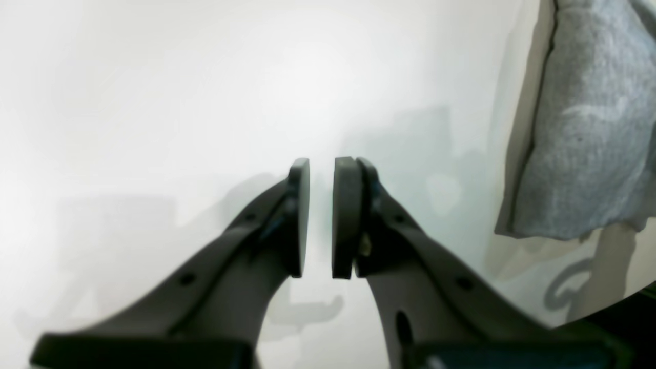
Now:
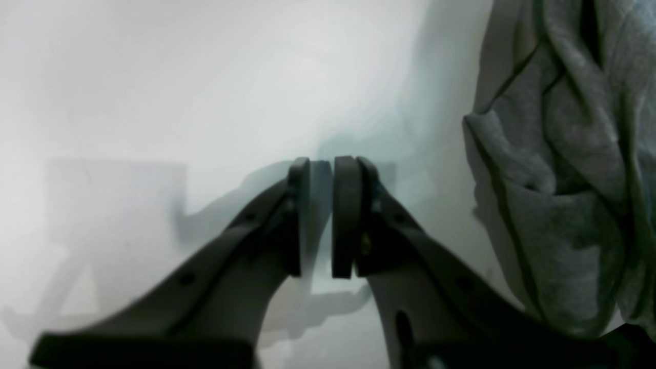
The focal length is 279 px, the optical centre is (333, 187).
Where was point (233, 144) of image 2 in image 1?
[204, 131]
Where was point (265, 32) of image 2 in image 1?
[231, 34]
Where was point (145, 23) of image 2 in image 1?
[126, 27]
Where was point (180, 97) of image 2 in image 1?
[156, 90]
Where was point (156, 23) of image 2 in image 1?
[135, 27]
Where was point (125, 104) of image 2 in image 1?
[107, 96]
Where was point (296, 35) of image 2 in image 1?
[259, 36]
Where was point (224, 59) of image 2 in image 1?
[195, 57]
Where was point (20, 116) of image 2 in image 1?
[14, 106]
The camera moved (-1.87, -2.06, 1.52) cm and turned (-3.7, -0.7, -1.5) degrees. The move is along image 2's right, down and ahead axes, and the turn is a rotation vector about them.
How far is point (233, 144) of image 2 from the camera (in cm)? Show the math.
Same point in image 1: (204, 131)
Lens distortion: small
Corrected for the turn = (204, 131) rotated by (3.7, 0.7, 1.5) degrees = (208, 109)
Shift in y = 109 - 144 = -35 px
Pixels from centre = 109 - 187 = -78 px
Depth = (focal length · move down - pixels from centre · move ahead) / shift = (279 · (-2.06) - (-78) · 1.52) / (-35) = (-574.74 - (-118.56)) / (-35) = -456.18 / (-35) = 13.0 cm
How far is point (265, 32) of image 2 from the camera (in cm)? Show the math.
Same point in image 1: (231, 34)
Lens distortion: small
Corrected for the turn = (231, 34) rotated by (3.7, 0.7, 1.5) degrees = (235, 8)
Shift in x = 235 - 265 = -30 px
Pixels from centre = 235 - 333 = -98 px
Depth = (focal length · move right - pixels from centre · move ahead) / shift = (279 · (-1.87) - (-98) · 1.52) / (-30) = (-521.73 - (-148.96)) / (-30) = -372.77 / (-30) = 12.4 cm
